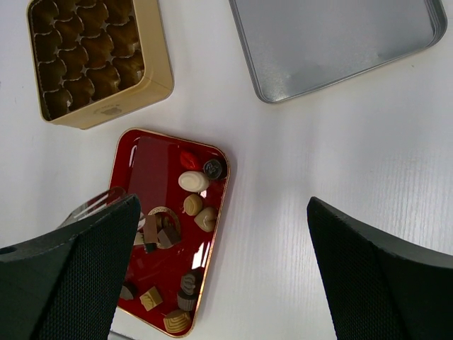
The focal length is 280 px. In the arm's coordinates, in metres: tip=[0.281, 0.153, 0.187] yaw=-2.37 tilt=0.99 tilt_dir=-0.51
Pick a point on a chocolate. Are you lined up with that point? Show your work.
Chocolate: at (192, 181)
Going straight down, the gripper lands at: (285, 194)
Error right in the picture ~ -0.106 m
Error up in the picture ~ 0.013 m
Picture right, in the arm's axes = (cos(yaw), sin(yaw)) = (cos(-2.37), sin(-2.37)) = (-0.717, -0.697)
Picture up, in the arm's axes = (-sin(yaw), cos(yaw)) = (0.697, -0.717)
Move = error right * picture right + error up * picture up = -0.106 * (-0.717, -0.697) + 0.013 * (0.697, -0.717) = (0.085, 0.065) m
Goal = tip + move = (0.281, 0.153) + (0.085, 0.065) = (0.366, 0.218) m
Distance to move = sqrt(0.085**2 + 0.065**2) = 0.107 m
Lined up (within 0.02 m)? 0.107 >= 0.02, so no
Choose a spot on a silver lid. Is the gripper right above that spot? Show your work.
Silver lid: at (332, 36)
Going straight down, the gripper lands at: (285, 194)
Error right in the picture ~ 0.054 m
Error up in the picture ~ 0.167 m
Picture right, in the arm's axes = (cos(yaw), sin(yaw)) = (cos(-2.37), sin(-2.37)) = (-0.717, -0.697)
Picture up, in the arm's axes = (-sin(yaw), cos(yaw)) = (0.697, -0.717)
Move = error right * picture right + error up * picture up = 0.054 * (-0.717, -0.697) + 0.167 * (0.697, -0.717) = (0.078, -0.157) m
Goal = tip + move = (0.281, 0.153) + (0.078, -0.157) = (0.359, -0.004) m
Distance to move = sqrt(0.078**2 + (-0.157)**2) = 0.175 m
Lined up (within 0.02 m)? 0.175 >= 0.02, so no
